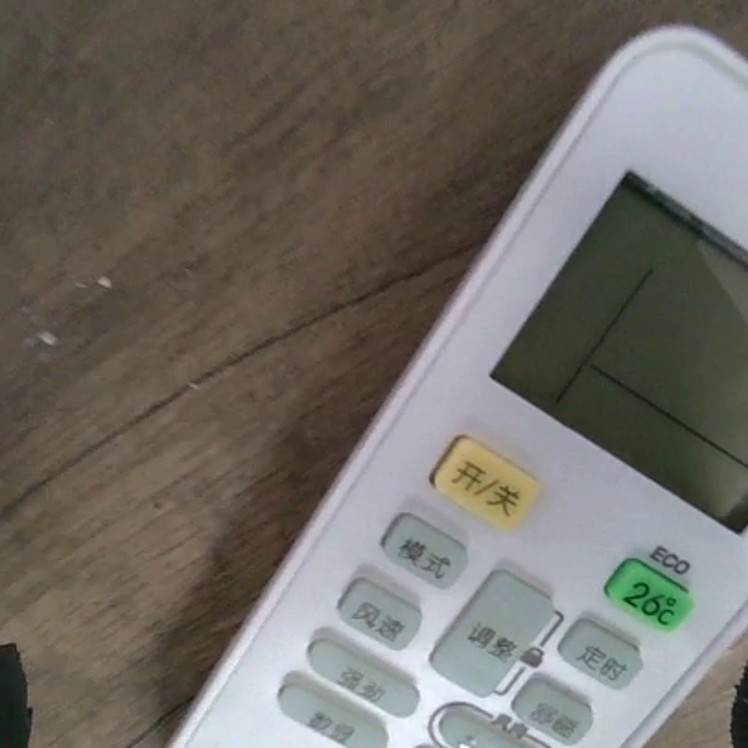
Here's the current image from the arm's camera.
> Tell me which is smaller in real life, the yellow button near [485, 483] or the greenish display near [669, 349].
the yellow button
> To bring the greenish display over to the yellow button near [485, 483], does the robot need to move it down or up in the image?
down
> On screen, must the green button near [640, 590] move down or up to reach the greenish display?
up
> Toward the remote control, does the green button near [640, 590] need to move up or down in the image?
up
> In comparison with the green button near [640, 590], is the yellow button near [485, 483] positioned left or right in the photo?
left
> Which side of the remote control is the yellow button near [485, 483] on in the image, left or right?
left
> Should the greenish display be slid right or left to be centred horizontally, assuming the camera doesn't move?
left
